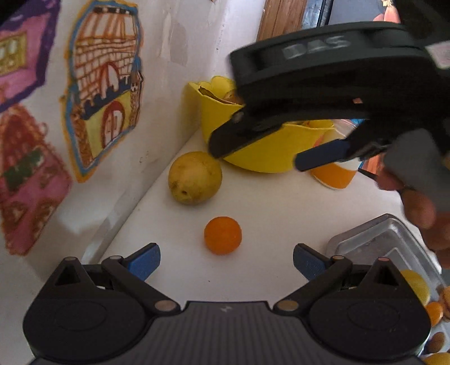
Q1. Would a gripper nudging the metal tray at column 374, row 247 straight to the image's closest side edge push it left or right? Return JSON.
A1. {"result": "right"}

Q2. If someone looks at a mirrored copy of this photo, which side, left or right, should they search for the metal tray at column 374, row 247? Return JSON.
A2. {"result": "left"}

